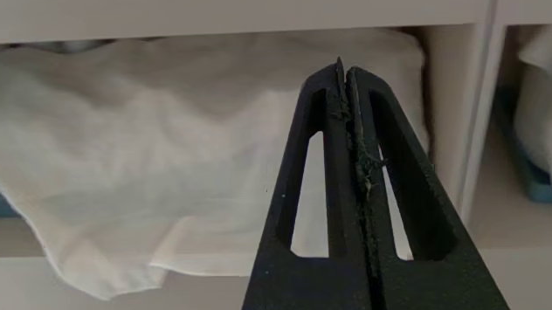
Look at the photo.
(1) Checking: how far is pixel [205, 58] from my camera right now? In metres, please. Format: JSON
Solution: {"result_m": 0.884}
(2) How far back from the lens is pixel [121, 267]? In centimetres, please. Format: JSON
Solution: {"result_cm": 89.3}
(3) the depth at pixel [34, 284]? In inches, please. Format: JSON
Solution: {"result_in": 37.5}
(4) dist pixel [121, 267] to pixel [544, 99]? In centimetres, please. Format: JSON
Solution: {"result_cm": 69.5}
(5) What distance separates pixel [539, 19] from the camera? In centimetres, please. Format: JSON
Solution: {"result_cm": 57.7}
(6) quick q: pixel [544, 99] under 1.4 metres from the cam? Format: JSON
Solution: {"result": true}
